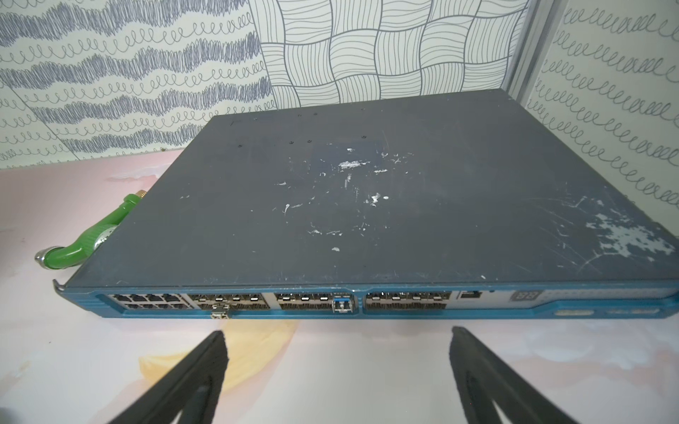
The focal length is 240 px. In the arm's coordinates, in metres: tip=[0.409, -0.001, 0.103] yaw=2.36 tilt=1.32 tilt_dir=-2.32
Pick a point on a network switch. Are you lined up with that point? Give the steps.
Network switch: at (330, 191)
Spot straight below the gripper: (351, 403)
Error right in the image: about -0.011 m
Error up in the image: about 0.148 m
Image right, in the arm's axes = (cos(yaw), sin(yaw)) = (cos(2.36), sin(2.36)) = (-0.710, 0.704)
Image up, in the arm's axes = (-sin(yaw), cos(yaw)) = (-0.704, -0.710)
Move = error right * image right + error up * image up = -0.011 * (-0.710, 0.704) + 0.148 * (-0.704, -0.710) = (-0.096, -0.113) m
New position = tip + move = (0.409, -0.001) + (-0.096, -0.113) = (0.313, -0.114) m
Distance to move = sqrt((-0.096)^2 + (-0.113)^2) = 0.148 m
Lined up (within 0.02 m)? 0.148 >= 0.02, so no
